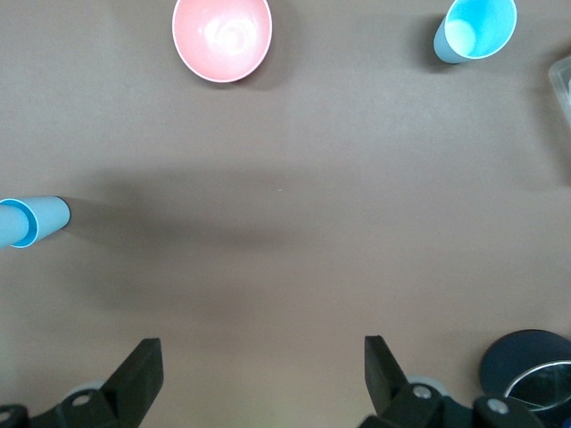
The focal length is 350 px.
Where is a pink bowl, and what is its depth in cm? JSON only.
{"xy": [223, 36], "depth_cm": 49.2}
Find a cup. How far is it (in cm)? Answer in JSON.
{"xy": [40, 216], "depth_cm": 52.3}
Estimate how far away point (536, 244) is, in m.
0.517
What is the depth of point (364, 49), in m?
0.482
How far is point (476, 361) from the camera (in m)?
0.574
